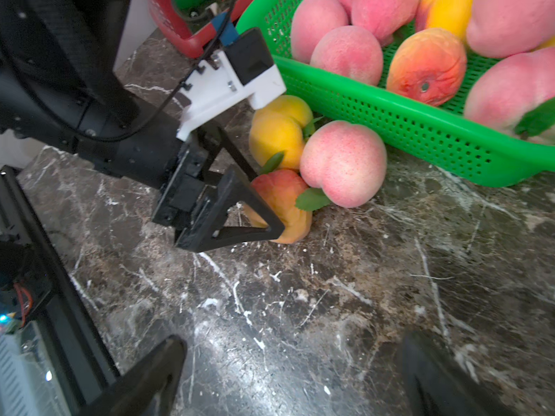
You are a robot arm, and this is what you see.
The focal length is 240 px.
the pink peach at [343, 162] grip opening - 0.077 m
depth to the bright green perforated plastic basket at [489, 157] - 0.186 m
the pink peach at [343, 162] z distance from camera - 0.204 m
